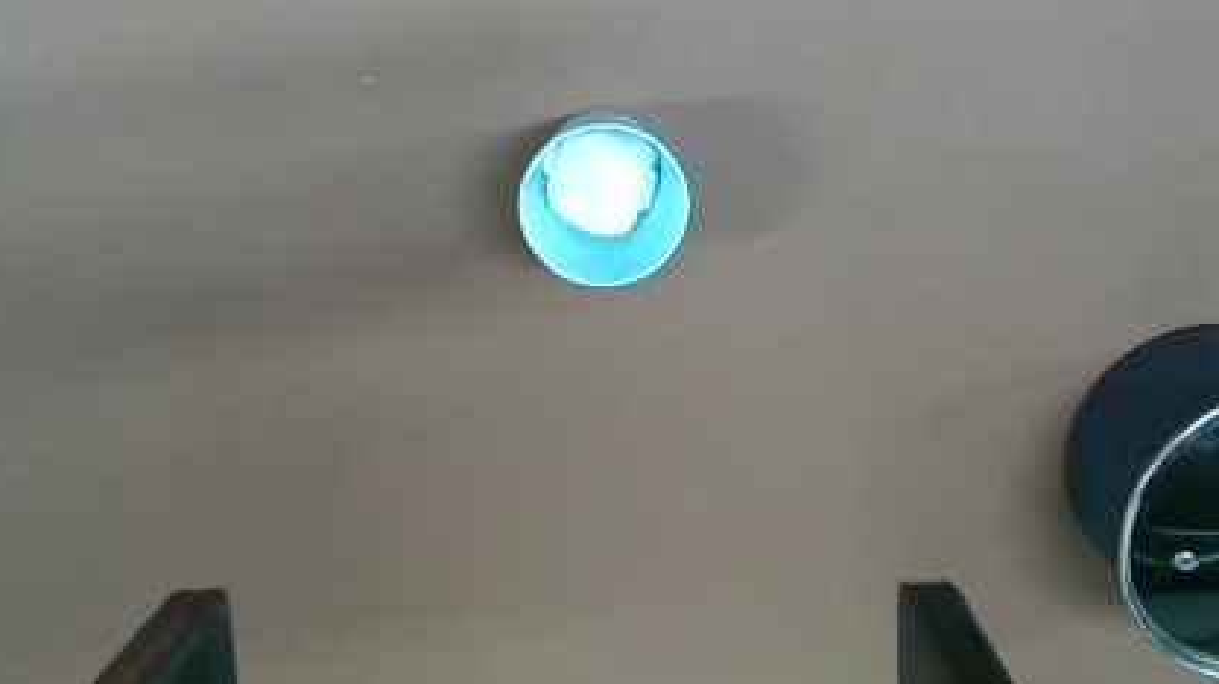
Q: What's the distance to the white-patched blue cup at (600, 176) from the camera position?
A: 57.4 cm
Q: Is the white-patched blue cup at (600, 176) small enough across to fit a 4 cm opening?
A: Nope
